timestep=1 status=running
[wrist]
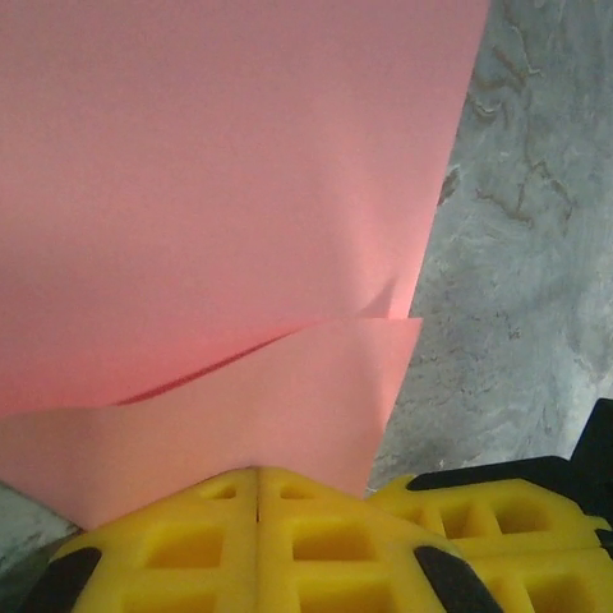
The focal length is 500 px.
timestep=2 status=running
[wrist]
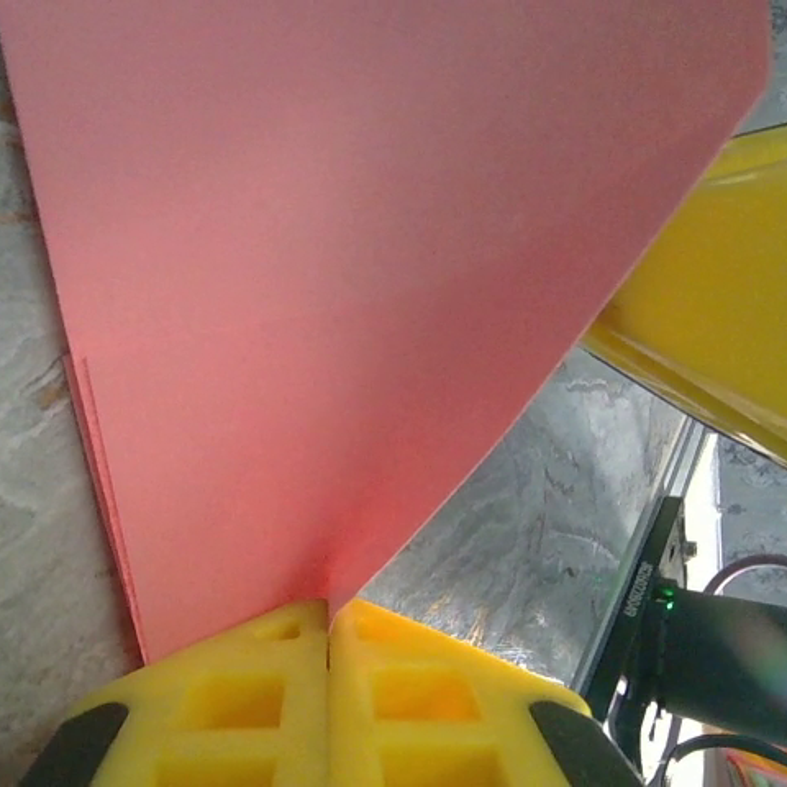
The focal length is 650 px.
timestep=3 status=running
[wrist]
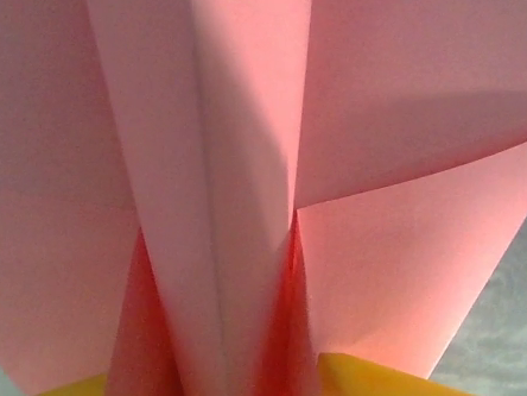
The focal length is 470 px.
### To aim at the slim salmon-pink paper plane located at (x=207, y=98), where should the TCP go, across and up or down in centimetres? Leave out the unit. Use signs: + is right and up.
(-0.5, 5.7)

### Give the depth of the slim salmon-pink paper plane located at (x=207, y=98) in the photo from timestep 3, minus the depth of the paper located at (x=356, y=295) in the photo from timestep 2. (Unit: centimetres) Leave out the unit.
-4.5

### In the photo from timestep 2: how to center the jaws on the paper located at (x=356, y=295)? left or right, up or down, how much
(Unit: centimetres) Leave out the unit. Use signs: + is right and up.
(0.5, 3.9)

